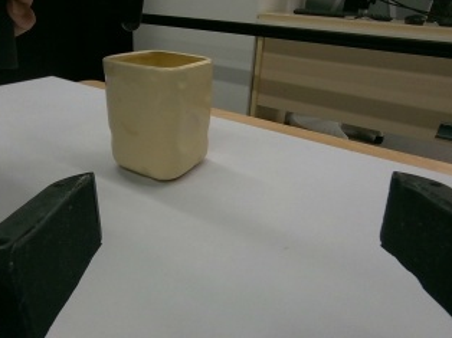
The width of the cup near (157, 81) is 0.097 meters.
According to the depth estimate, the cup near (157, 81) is 0.257 meters from the camera.
